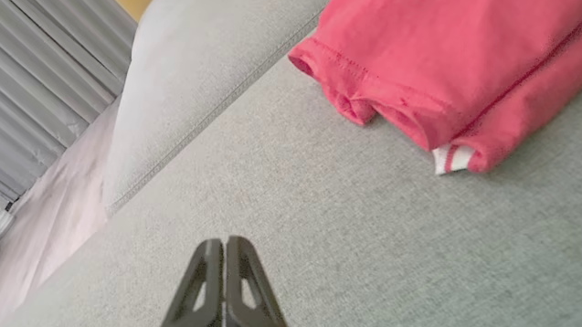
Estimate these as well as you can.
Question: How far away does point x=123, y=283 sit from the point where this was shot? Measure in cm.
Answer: Approximately 31.1 cm.

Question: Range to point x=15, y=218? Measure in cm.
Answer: It's about 316.0 cm away.

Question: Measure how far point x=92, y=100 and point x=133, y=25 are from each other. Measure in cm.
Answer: My estimate is 71.5 cm.

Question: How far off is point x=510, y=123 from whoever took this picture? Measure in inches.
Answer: Roughly 7.3 in.

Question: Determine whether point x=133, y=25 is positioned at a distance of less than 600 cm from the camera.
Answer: yep

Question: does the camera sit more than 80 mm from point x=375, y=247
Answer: yep

